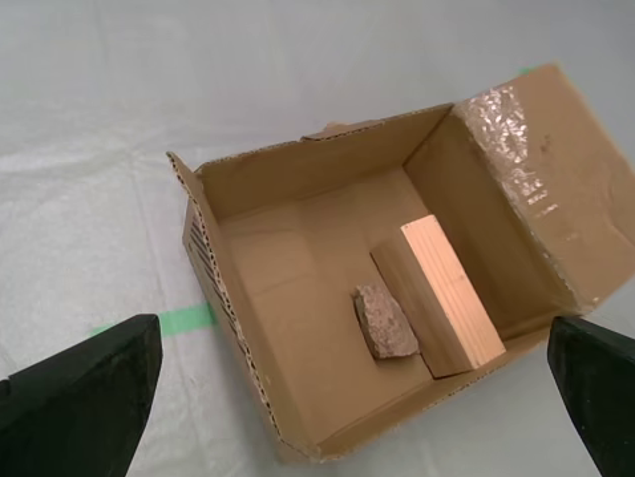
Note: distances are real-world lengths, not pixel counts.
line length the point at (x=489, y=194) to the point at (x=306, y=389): 213 millimeters
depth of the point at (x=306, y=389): 401 millimeters
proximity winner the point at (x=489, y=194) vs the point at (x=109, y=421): the point at (x=109, y=421)
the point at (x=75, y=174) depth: 423 millimeters
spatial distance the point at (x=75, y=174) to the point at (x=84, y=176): 7 millimeters
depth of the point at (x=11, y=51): 452 millimeters
